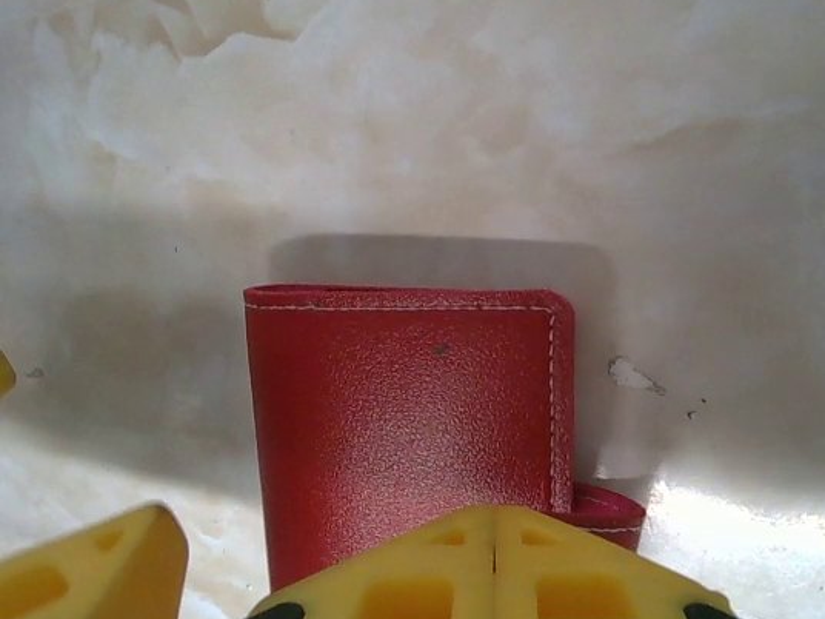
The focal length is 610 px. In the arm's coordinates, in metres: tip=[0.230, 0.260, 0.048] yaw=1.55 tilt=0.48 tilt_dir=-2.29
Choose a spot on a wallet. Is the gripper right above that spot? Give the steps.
Wallet: pixel (408, 405)
Where the gripper would land: (543, 473)
Gap right in the picture ≈ -0.027 m
Gap up in the picture ≈ 0.011 m
Picture right, in the arm's axes = (cos(yaw), sin(yaw)) = (cos(1.55), sin(1.55)) = (0.021, 1.000)
Picture up, in the arm's axes = (-sin(yaw), cos(yaw)) = (-1.000, 0.021)
Move = gap right · picture right + gap up · picture up = -0.027 · (0.021, 1.000) + 0.011 · (-1.000, 0.021) = (-0.012, -0.027) m
Goal = tip + move = (0.230, 0.260) + (-0.012, -0.027) = (0.218, 0.233) m
Length of the move = √((-0.012)² + (-0.027)²) = 0.030 m
Lined up (within 0.02 m)? 0.030 ≥ 0.02, so no
